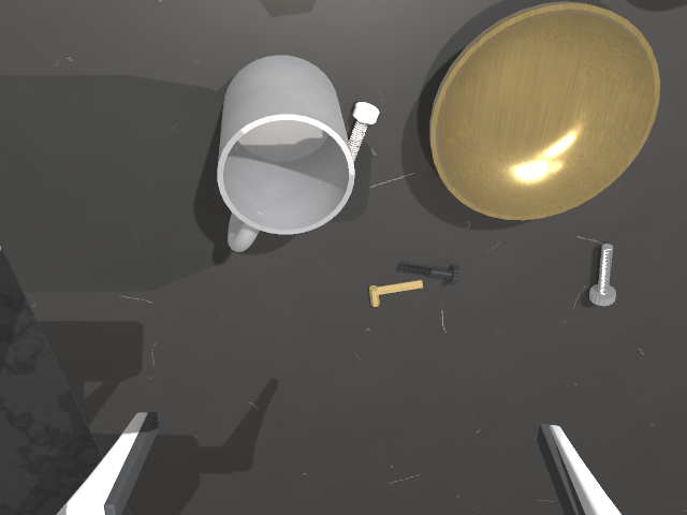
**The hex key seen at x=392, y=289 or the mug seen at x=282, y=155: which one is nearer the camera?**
The mug

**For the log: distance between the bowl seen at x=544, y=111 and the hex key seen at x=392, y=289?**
Around 16 cm

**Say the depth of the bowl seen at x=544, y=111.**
Around 42 cm

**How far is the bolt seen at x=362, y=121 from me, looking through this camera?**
Around 40 cm

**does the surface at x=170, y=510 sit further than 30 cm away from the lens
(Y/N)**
Y

